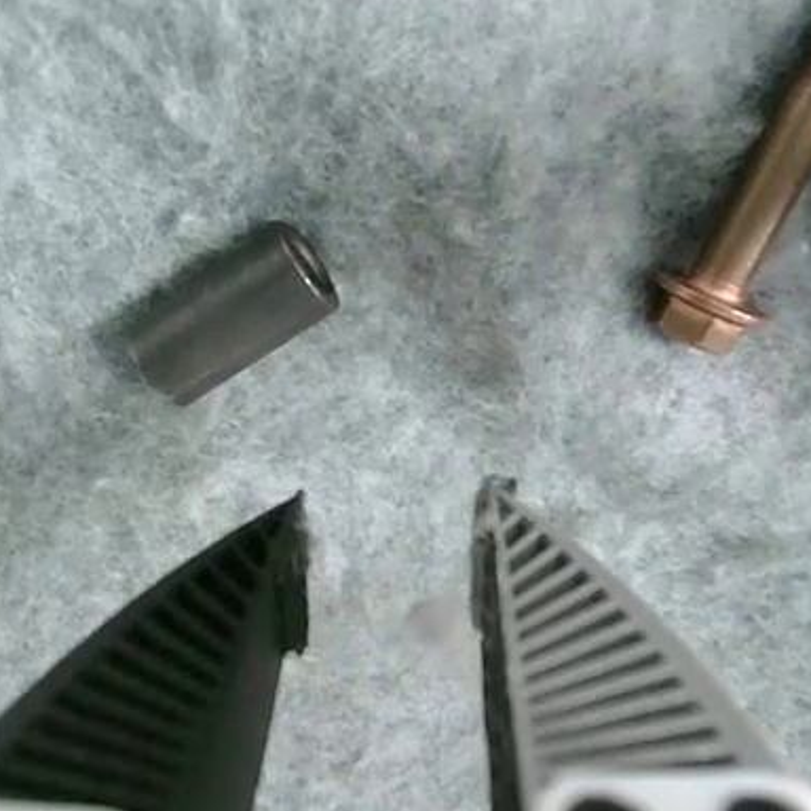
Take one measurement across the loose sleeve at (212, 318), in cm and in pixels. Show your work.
True size ~ 3.9 cm
Edges: (137, 367), (318, 251)
Size in pixels = sqrt((318 - 137)**2 + (367 - 251)**2) = 215 px
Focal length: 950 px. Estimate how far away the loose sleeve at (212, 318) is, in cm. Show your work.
Depth = focal length * true size / size in pixels = 950 * 3.9 / 215 = 17.2 cm
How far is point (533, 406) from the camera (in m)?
0.188
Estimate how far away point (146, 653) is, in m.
0.102
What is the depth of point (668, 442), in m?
0.193
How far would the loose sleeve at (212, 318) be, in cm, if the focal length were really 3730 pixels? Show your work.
Depth = focal length * true size / size in pixels = 3730 * 3.9 / 215 = 67.7 cm
